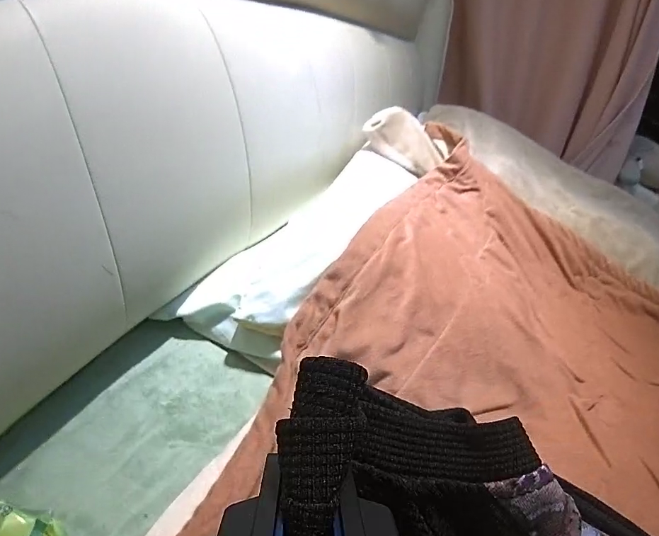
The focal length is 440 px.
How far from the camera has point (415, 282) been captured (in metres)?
0.480

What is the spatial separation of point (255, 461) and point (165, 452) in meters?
0.093

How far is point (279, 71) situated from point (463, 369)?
1.468 feet

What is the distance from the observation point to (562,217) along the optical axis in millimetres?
847

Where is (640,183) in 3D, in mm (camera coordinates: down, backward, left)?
(-358, -1256, -1104)

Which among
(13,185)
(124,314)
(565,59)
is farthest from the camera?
(565,59)

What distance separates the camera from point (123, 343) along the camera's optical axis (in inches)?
18.12

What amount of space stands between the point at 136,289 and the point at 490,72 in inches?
51.30

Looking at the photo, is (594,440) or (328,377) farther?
(594,440)

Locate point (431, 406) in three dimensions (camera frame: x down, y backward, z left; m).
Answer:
(0.141, -0.430, -0.108)

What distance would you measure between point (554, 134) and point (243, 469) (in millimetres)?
1410

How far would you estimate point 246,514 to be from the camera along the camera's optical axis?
0.084 m

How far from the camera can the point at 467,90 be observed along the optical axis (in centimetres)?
131.7

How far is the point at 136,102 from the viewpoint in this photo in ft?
1.145

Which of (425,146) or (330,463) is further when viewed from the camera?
(425,146)

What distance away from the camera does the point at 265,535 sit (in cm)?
7.6

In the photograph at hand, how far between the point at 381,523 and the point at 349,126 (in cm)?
76.2

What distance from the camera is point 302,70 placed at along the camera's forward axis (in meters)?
0.611

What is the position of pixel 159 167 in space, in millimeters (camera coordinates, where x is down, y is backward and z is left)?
(-101, -388, 159)

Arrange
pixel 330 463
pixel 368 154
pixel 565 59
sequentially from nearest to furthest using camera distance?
pixel 330 463 < pixel 368 154 < pixel 565 59

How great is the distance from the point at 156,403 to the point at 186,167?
0.799 feet

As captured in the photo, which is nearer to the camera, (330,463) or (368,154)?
(330,463)

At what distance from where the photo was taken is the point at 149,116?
0.364m
